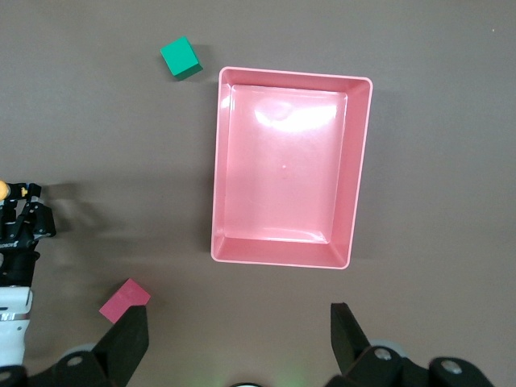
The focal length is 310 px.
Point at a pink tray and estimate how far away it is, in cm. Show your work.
Pixel: (283, 257)
Endpoints: (281, 265), (296, 73)
Apparent size = √((296 − 281)² + (265 − 73)²) = 193 px
True size ≈ 32.5 cm
Distance from the camera = focal length × true size / apparent size = 310 × 32.5 / 193 = 52.2 cm
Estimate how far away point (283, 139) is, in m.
0.598
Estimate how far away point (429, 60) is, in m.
0.570
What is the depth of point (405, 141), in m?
0.600
